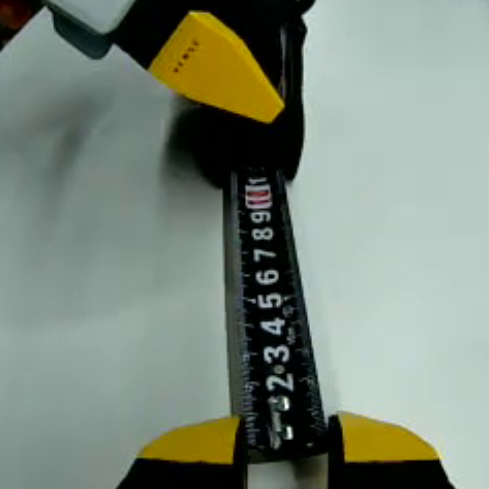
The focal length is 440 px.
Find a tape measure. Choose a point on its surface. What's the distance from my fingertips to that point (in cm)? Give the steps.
Where the fingertips would meet: at (302, 400), depth ≈ 12.5 cm
Tape measure: at (273, 366), depth ≈ 12.1 cm
Forward = object depth - fingertip depth = 12.1 - 12.5 = -0.4 cm
Right of the fingertips ≈ -0.9 cm
Down from the fingertips ≈ -1.4 cm
Straight-line distance = √(forward² + right² + down²) = √((-0.4)² + (-0.9)² + (-1.4)²) = 1.7 cm
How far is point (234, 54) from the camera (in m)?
0.148
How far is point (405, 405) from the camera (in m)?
0.133
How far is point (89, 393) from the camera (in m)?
0.131
